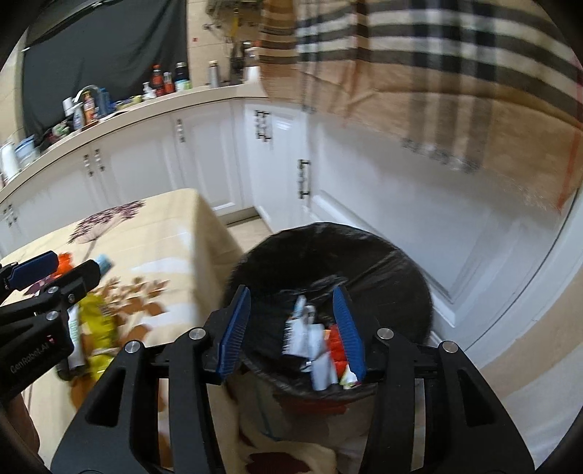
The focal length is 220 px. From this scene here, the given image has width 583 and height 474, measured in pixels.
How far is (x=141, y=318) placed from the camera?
0.500 feet

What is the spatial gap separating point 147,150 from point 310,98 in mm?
863

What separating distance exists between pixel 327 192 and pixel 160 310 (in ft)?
1.525

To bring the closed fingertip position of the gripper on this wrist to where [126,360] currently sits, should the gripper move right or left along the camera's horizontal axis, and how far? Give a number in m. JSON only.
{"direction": "left", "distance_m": 0.059}

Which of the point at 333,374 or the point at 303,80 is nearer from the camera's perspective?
the point at 333,374

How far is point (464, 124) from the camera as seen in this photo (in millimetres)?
161

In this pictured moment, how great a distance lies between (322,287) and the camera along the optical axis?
38.9cm

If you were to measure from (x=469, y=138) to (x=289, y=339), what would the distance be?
1.119ft

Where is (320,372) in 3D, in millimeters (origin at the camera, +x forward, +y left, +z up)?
(270, -39, -190)

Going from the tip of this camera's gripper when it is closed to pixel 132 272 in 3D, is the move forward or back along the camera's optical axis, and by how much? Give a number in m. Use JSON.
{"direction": "forward", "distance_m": 0.066}

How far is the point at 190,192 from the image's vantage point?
0.331 m

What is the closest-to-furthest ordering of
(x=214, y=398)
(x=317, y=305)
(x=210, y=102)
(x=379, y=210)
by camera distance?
(x=214, y=398) < (x=317, y=305) < (x=379, y=210) < (x=210, y=102)

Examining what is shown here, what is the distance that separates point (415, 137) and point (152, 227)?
1.162 ft

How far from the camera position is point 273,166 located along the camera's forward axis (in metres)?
0.817

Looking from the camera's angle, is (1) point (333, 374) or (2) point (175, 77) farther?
(2) point (175, 77)

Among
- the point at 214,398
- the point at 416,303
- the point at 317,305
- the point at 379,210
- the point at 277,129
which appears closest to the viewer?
the point at 214,398

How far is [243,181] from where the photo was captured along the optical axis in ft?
3.905

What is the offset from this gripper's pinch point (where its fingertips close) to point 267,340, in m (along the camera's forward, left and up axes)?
(0.153, 0.036, -0.108)

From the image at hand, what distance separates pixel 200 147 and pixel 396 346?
1.124m

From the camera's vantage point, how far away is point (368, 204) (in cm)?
42.3

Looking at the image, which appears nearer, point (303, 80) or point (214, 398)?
point (214, 398)

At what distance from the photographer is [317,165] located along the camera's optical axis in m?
0.544

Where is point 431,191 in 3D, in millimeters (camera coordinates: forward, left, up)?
(279, -204, 63)

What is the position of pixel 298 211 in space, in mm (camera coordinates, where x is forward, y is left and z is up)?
(741, -19, 79)

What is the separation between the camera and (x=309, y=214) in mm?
666

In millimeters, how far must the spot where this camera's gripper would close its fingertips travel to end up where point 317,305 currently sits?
258

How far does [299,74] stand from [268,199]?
66.5 centimetres
